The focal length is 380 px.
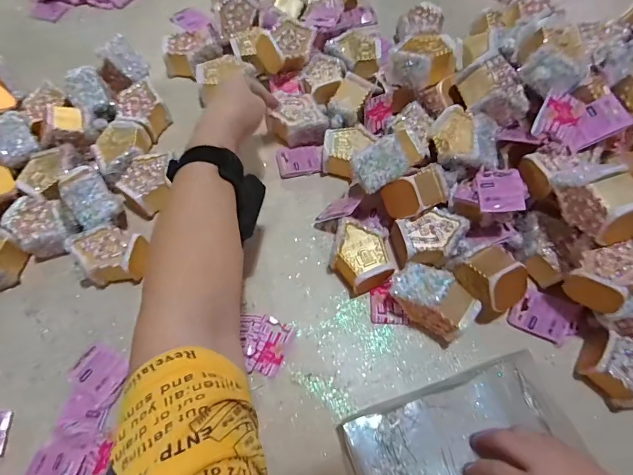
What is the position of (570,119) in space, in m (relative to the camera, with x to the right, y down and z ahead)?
(0.282, -0.130, 0.430)

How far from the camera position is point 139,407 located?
20.6cm

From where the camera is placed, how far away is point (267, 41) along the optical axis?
52.6 cm

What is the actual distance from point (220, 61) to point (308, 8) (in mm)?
172

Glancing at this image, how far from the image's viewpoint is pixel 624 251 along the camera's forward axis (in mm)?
380

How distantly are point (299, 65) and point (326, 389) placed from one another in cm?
43.9

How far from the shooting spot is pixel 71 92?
52.6cm

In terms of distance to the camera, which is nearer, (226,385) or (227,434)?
(227,434)

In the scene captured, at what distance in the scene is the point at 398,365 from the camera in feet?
1.393

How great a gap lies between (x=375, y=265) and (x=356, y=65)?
0.321 meters

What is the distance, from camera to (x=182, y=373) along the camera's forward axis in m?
0.216

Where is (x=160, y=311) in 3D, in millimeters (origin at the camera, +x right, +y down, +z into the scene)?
(-100, 48, 241)

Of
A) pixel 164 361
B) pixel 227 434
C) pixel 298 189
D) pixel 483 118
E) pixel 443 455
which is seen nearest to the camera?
pixel 227 434

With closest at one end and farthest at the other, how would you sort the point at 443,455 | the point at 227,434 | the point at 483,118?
the point at 227,434 < the point at 443,455 < the point at 483,118

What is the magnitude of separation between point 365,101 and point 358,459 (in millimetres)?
428

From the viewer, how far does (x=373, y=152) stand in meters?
0.436

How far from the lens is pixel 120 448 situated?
199 mm

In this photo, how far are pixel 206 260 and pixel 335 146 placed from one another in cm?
27.8

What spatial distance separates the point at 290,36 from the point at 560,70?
13.40 inches

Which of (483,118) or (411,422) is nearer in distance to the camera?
(411,422)

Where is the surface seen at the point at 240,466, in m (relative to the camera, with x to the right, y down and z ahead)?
(-0.040, 0.119, 0.195)

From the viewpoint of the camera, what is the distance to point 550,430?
0.394 metres

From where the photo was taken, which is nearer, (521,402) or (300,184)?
(521,402)
